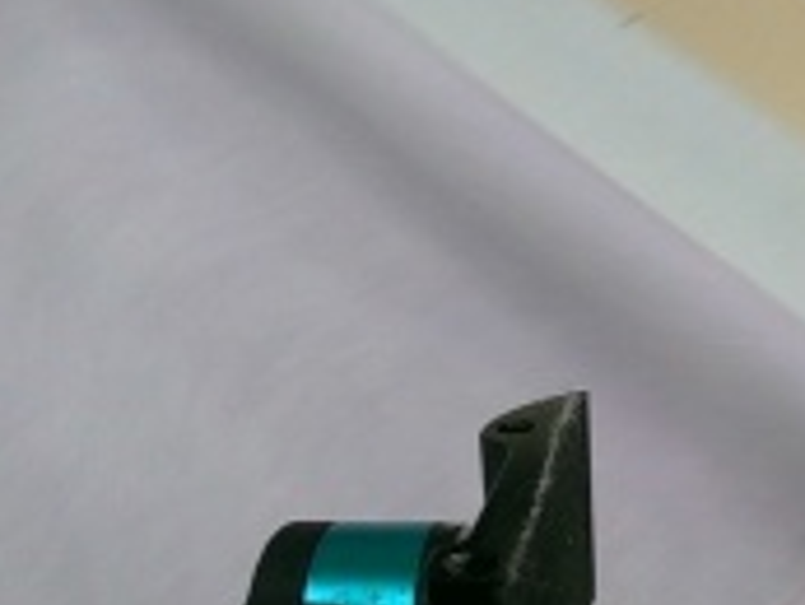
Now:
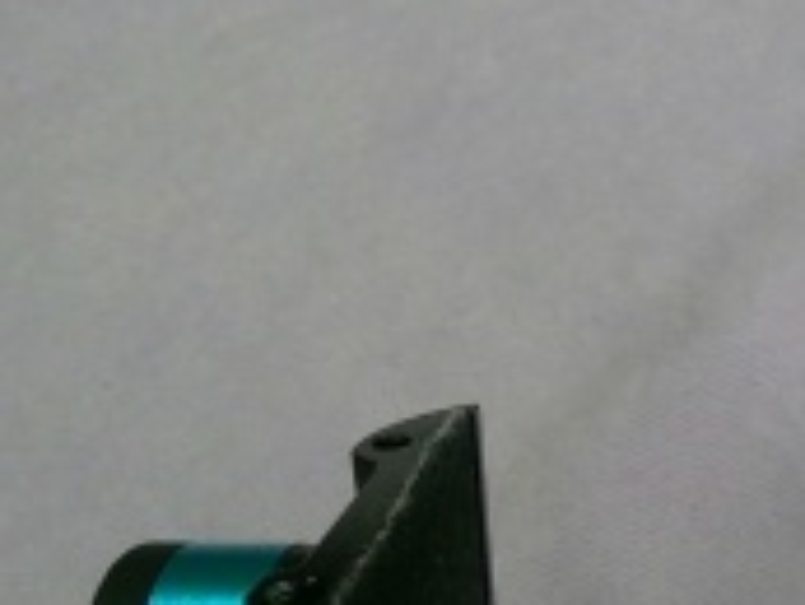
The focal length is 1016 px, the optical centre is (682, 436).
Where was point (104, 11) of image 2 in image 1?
out of view
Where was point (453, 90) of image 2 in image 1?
out of view
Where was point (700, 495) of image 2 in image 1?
out of view
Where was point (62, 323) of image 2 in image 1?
out of view
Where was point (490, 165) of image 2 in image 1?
out of view
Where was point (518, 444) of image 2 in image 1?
out of view
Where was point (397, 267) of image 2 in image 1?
out of view
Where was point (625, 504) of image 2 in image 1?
out of view
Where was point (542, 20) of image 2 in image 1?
out of view
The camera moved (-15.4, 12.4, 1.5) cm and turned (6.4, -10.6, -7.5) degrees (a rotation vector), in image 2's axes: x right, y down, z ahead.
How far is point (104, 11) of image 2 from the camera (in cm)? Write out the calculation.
Match in image 1: out of view, so can't triangulate
Estimated depth ≈ 23.9 cm
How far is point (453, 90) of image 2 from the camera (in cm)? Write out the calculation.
Match in image 1: out of view, so can't triangulate
Estimated depth ≈ 21.2 cm
